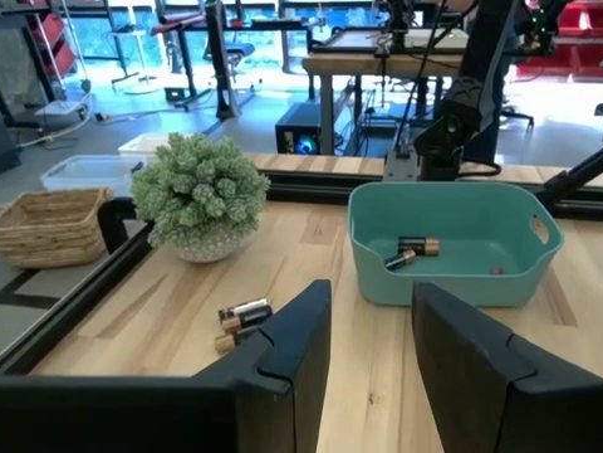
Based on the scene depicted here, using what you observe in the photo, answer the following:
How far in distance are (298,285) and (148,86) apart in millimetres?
4621

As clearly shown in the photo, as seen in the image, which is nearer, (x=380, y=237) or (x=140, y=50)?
(x=380, y=237)

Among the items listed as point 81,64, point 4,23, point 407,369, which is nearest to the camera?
point 407,369

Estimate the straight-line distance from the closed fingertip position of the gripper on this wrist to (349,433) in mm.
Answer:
233

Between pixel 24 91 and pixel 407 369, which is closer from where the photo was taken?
pixel 407 369

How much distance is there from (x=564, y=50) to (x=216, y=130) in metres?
3.150

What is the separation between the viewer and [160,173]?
44.9 centimetres

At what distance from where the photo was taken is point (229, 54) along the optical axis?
13.546ft

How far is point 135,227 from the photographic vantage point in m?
0.577

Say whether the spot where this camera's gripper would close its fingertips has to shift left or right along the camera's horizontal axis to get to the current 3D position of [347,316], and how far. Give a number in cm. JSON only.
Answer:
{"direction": "right", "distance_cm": 2.6}

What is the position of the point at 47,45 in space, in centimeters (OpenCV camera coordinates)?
(-229.4, -163.5, 388.9)

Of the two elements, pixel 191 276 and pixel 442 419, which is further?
pixel 191 276

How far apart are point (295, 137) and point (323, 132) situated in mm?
226

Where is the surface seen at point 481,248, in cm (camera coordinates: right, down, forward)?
(22.1, 2.7, 47.9)

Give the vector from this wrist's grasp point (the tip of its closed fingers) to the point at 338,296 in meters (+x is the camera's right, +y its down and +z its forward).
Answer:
(0.020, 0.054, 0.323)

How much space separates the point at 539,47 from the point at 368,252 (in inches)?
70.20

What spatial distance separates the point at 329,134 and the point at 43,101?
10.711 feet

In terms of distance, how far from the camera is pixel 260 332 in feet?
0.247

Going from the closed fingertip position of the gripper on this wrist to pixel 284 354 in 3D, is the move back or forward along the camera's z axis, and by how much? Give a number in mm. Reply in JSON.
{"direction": "back", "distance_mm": 41}

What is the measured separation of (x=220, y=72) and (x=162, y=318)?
3.781 m

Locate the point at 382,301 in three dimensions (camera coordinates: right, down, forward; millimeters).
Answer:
(82, 75, 405)

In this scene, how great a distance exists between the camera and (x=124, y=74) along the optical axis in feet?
14.788

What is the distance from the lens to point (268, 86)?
4538 millimetres

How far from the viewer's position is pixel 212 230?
447 mm

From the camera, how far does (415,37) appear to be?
1862mm

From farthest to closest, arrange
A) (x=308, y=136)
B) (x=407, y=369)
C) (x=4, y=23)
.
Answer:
(x=4, y=23)
(x=308, y=136)
(x=407, y=369)

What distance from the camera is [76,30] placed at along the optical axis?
14.397ft
